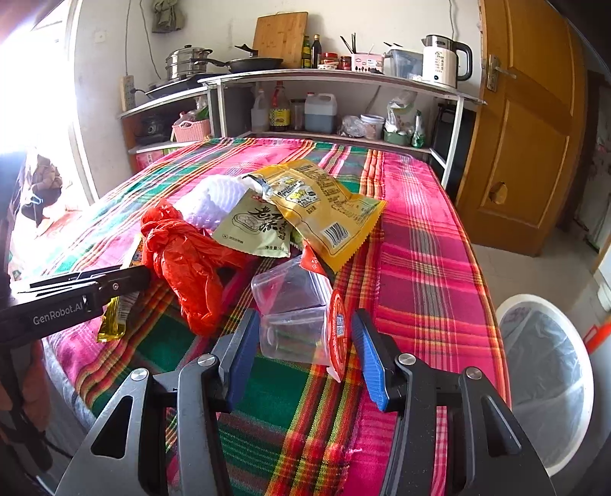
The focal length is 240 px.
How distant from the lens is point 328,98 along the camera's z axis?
0.98 m

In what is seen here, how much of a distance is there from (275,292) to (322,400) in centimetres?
6.6

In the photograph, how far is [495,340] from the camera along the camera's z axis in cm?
12.6

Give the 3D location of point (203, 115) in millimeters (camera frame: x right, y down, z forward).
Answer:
(-470, -665, 884)

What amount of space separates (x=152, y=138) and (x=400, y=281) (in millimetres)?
1470

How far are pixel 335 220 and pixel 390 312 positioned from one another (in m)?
0.08

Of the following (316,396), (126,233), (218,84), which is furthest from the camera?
(218,84)

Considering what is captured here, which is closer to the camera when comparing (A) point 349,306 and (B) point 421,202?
(A) point 349,306

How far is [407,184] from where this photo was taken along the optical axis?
32.1cm

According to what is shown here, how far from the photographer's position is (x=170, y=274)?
12.9 cm

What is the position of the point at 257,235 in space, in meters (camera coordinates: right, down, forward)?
(-0.035, -0.016, 0.174)

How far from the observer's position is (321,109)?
101.1 centimetres

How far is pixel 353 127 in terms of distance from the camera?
3.354 ft

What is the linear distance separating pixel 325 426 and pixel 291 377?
3.4 cm

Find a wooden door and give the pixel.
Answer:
[527,126]

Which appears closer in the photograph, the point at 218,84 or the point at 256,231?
the point at 256,231

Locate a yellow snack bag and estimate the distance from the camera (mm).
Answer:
[325,206], 176 mm

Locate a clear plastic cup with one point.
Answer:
(294, 324)

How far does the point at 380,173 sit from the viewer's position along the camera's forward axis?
13.60 inches

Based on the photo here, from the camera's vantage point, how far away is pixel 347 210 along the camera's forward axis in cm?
19.4

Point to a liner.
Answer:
(542, 382)
